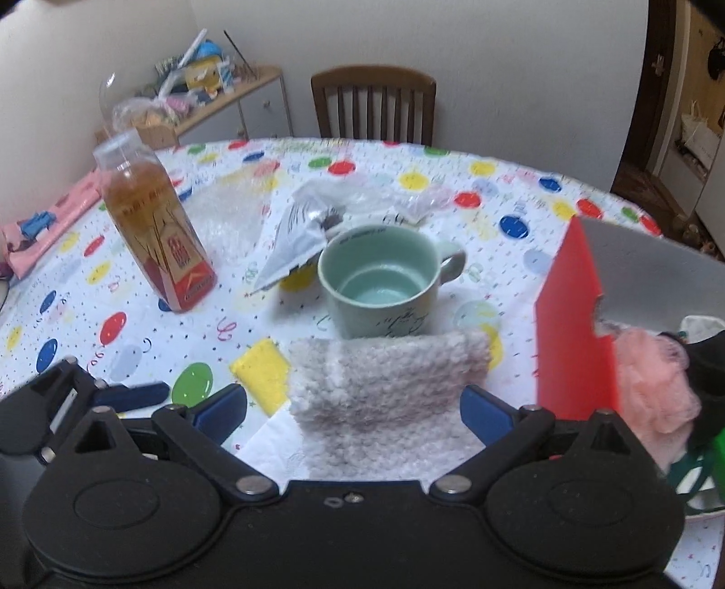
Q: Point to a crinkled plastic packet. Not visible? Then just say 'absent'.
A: [308, 226]
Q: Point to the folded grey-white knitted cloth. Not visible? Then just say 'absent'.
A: [389, 385]
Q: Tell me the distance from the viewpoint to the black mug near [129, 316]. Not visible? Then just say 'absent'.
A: absent
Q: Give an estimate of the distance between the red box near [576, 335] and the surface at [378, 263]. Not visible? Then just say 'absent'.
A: 170 millimeters
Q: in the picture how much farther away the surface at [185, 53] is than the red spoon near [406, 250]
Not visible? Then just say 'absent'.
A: absent
